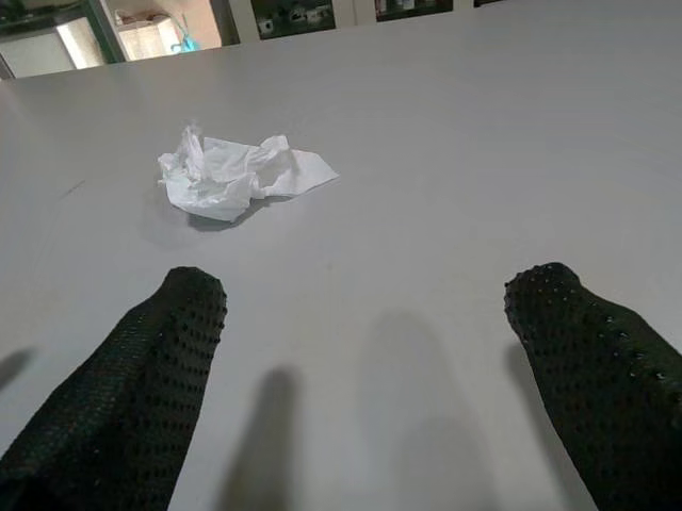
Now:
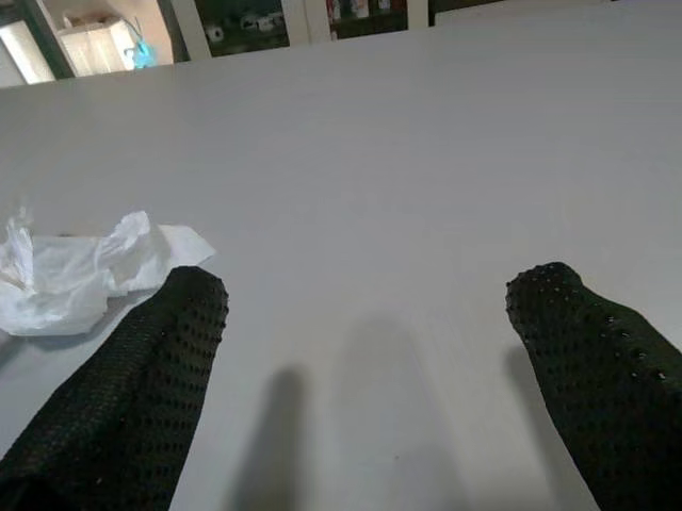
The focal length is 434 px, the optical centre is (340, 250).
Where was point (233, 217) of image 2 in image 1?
[337, 158]
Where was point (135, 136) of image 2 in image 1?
[222, 100]
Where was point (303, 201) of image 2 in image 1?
[402, 144]
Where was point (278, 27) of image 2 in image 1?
[326, 19]
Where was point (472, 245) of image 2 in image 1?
[580, 174]
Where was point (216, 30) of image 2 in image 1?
[267, 22]
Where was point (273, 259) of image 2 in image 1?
[384, 189]
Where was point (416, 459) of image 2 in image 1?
hidden
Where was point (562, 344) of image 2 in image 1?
on the gripper
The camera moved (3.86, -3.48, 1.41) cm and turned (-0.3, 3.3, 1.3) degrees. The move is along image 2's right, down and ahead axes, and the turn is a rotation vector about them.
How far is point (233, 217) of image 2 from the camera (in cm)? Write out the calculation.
In image 1: (337, 158)
Lens distortion: small
Without the rotation = (337, 158) rotated by (0.3, -3.3, -1.3) degrees = (310, 156)
Parallax in x = 310 - 233 = 77 px
Pixels from centre = 310 - 340 = -30 px
Depth = (focal length · move right - pixels from centre · move ahead) / parallax = (434 · 3.86 - (-30) · 1.41) / 77 = (1675.24 - (-42.3)) / 77 = 1717.54 / 77 = 22.3 cm
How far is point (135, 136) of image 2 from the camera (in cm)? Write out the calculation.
In image 1: (222, 100)
Lens distortion: small
Without the rotation = (222, 100) rotated by (0.3, -3.3, -1.3) degrees = (191, 98)
Parallax in x = 191 - 135 = 56 px
Pixels from centre = 191 - 340 = -149 px
Depth = (focal length · move right - pixels from centre · move ahead) / parallax = (434 · 3.86 - (-149) · 1.41) / 56 = (1675.24 - (-210.09)) / 56 = 1885.33 / 56 = 33.7 cm
